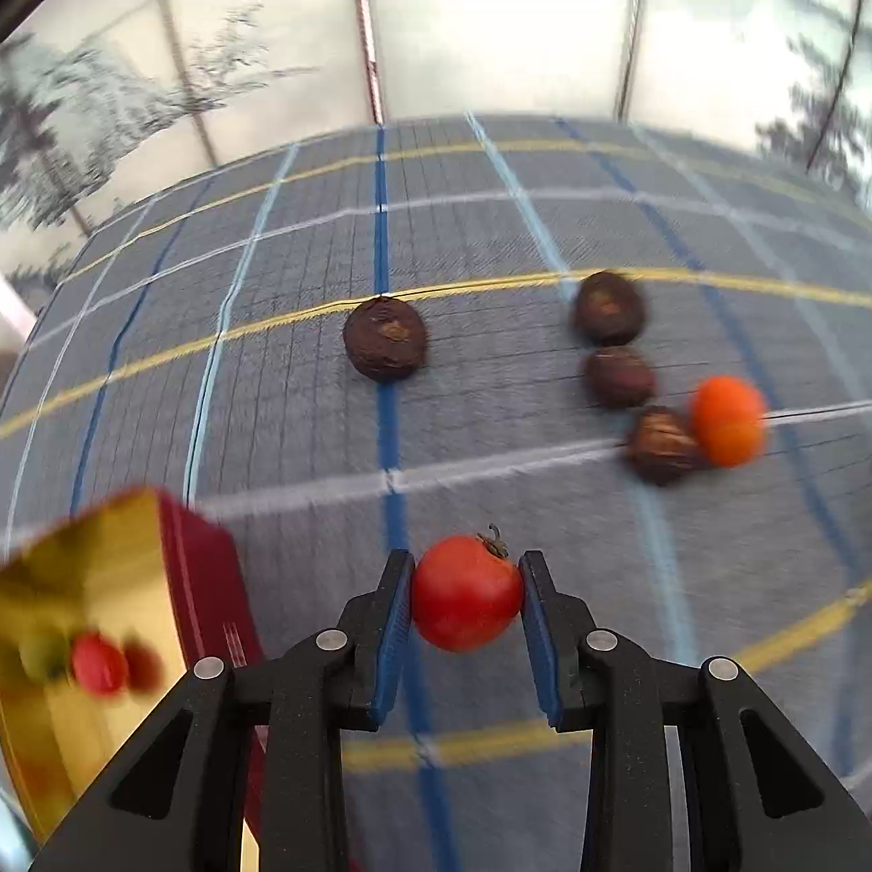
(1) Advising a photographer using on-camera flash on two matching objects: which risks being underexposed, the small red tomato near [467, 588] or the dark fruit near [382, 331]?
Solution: The dark fruit.
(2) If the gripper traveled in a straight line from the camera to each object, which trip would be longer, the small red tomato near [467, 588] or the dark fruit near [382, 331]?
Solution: The dark fruit.
